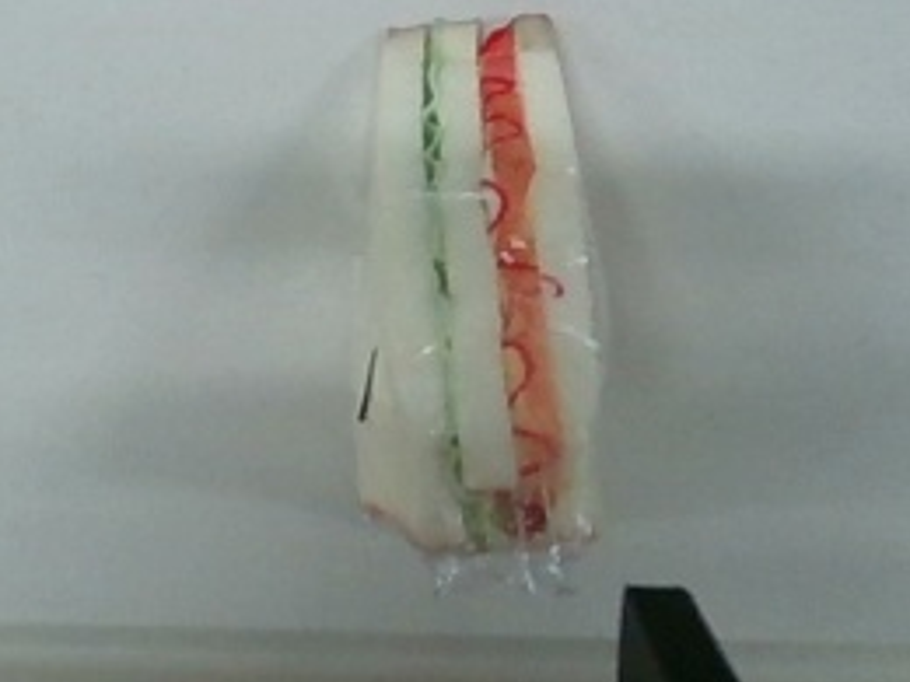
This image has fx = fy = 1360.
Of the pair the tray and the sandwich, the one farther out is the tray.
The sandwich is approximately 0.057 metres in width.
